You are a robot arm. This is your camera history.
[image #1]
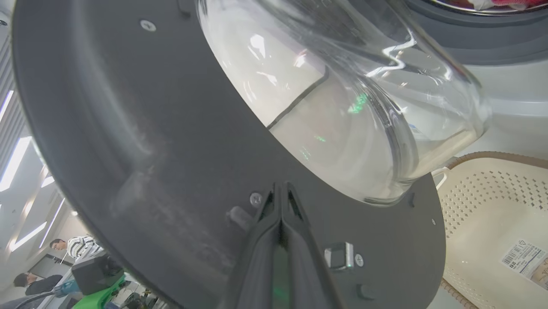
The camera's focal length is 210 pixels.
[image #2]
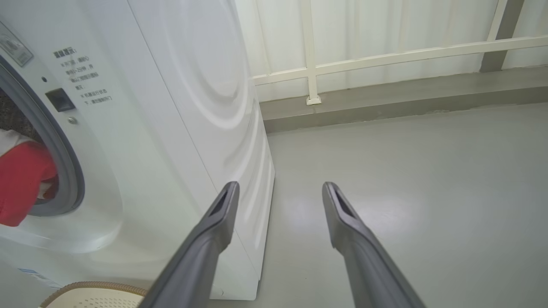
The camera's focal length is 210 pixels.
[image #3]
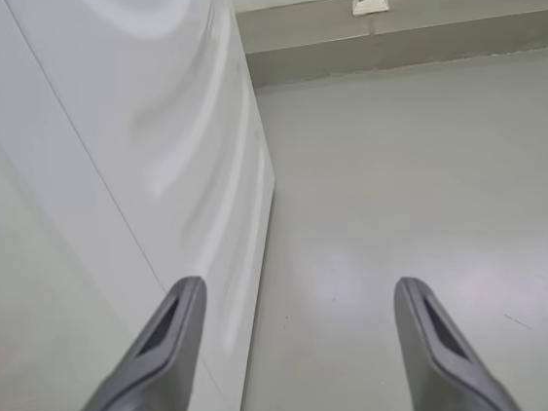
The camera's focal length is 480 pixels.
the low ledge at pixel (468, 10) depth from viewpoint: 87.0 centimetres
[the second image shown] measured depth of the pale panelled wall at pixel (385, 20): 86.6 centimetres
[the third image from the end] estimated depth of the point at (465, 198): 39.6 centimetres
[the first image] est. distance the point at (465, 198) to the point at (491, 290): 16.2 centimetres
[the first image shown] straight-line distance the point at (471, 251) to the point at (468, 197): 11.3 centimetres
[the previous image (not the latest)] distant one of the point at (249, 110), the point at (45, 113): the point at (249, 110)
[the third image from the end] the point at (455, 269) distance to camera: 40.3 centimetres
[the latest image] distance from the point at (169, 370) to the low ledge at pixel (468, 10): 95.8 centimetres
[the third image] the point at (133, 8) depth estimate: 29.9 centimetres
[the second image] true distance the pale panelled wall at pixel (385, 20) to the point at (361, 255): 109.3 centimetres
